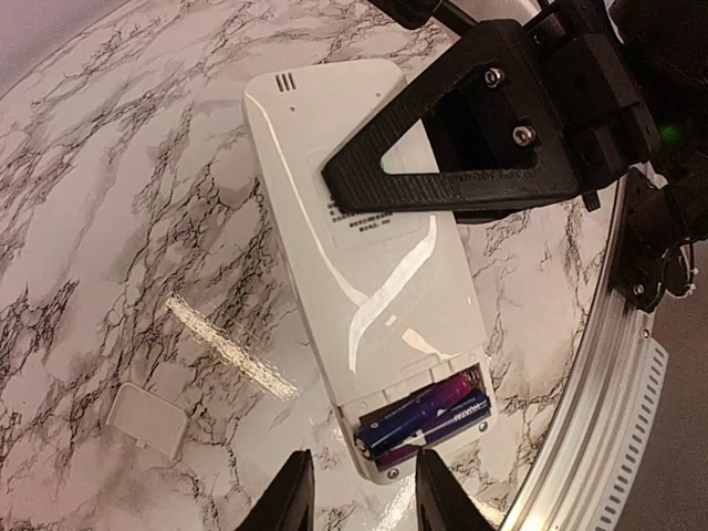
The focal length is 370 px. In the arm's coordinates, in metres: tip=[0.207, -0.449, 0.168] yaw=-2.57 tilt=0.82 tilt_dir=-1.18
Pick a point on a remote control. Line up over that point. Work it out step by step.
Remote control: at (354, 288)
Spot straight below the gripper: (356, 462)
Gap right in the image: about -0.004 m
Gap up in the image: about 0.050 m
Image right, in the arm's axes = (cos(yaw), sin(yaw)) = (cos(-2.57), sin(-2.57)) = (-0.841, -0.541)
Image up, in the arm's axes = (-sin(yaw), cos(yaw)) = (0.541, -0.841)
Move = gap right * image right + gap up * image up = -0.004 * (-0.841, -0.541) + 0.050 * (0.541, -0.841) = (0.030, -0.040) m
New position = tip + move = (0.207, -0.449) + (0.030, -0.040) = (0.237, -0.489) m
Distance to move = sqrt(0.030^2 + (-0.040)^2) = 0.050 m
Lined up to begin with (within 0.02 m)? 0.050 >= 0.02, so no
